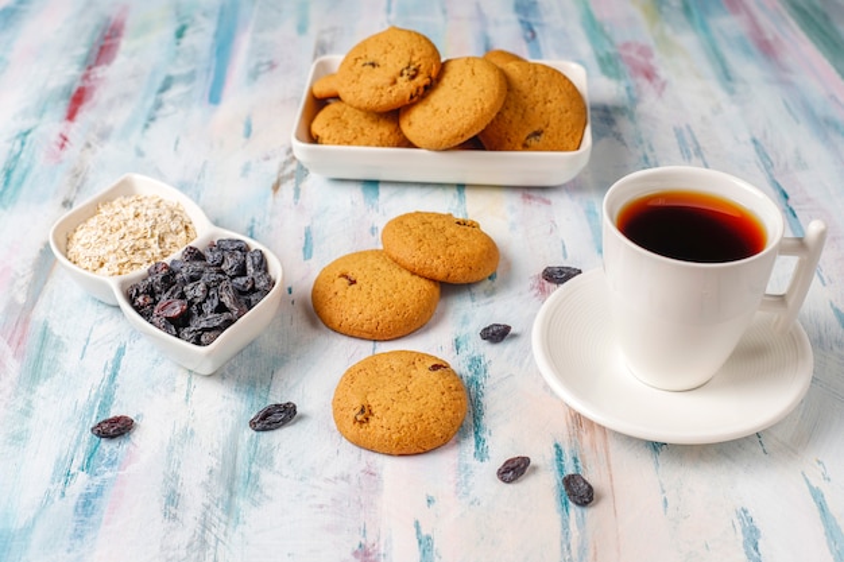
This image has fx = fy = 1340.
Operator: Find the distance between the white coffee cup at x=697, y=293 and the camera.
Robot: 23.6 inches
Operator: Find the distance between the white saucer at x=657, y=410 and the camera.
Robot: 25.1 inches
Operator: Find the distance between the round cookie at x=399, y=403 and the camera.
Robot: 25.6 inches
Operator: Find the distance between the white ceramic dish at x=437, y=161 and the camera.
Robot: 31.4 inches
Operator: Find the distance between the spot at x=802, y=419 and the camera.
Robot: 26.0 inches
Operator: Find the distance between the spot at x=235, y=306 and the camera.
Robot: 26.9 inches
